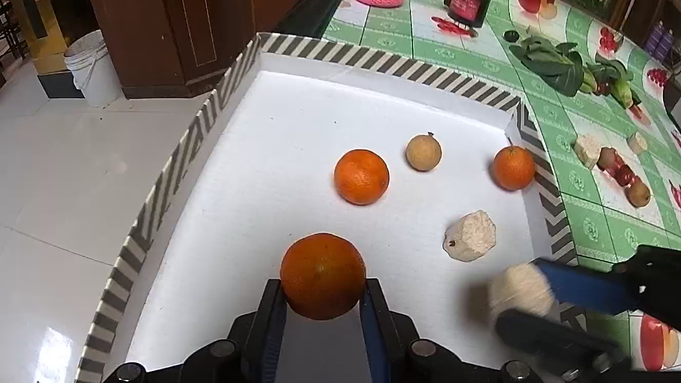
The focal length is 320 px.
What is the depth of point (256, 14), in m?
1.191
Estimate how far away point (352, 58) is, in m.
0.227
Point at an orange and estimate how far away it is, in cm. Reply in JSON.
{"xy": [323, 276], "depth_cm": 10.7}
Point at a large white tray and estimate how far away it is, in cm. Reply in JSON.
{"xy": [317, 116], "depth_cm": 22.2}
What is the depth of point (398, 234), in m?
0.176
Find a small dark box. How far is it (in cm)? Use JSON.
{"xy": [469, 5], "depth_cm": 35.6}
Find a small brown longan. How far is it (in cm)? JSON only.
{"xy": [424, 152], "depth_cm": 19.1}
